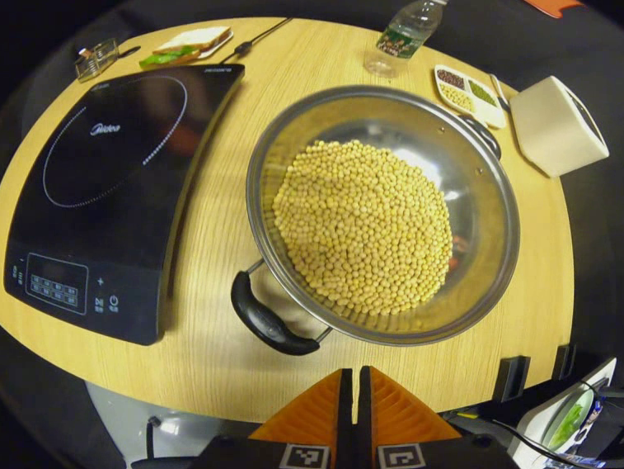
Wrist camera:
What is the distance between the point at [288, 313] and the point at [292, 150], measured point to point?
(1) 98mm (2) 153mm
(2) 153mm
What is the Euclidean distance between the point at [427, 370] and the point at [387, 420]?
(1) 87mm (2) 164mm
(2) 164mm
How far is the point at [344, 390] from me, looking through this camera?
(1) 184mm (2) 564mm (3) 323mm (4) 105mm
(4) 105mm
which one is more distant the point at [292, 150] or the point at [299, 348]
(1) the point at [292, 150] (2) the point at [299, 348]
(1) the point at [292, 150]
Looking at this photo, what's the depth of the point at [427, 370]?
(1) 804mm (2) 1612mm (3) 401mm (4) 200mm
(4) 200mm
Guess how far the point at [223, 81] is from the lens.
(1) 211mm (2) 112mm
(1) 211mm
